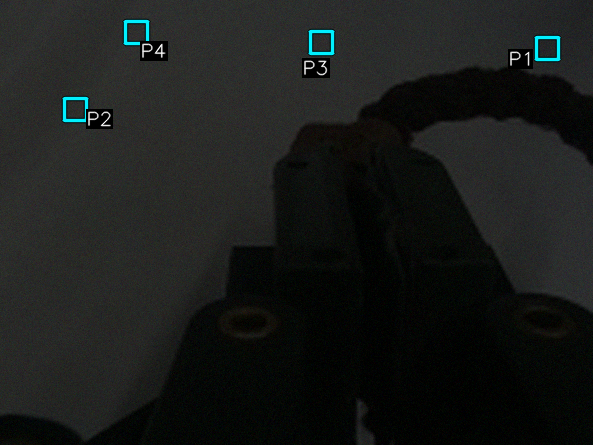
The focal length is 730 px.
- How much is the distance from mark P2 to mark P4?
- ~2.7 centimetres
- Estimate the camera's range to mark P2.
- ~16.9 centimetres
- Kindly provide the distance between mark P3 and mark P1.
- ~5.6 centimetres
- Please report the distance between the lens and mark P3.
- ~18.0 centimetres
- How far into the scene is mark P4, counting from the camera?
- ~18.0 centimetres
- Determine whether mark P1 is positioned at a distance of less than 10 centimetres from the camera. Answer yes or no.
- No
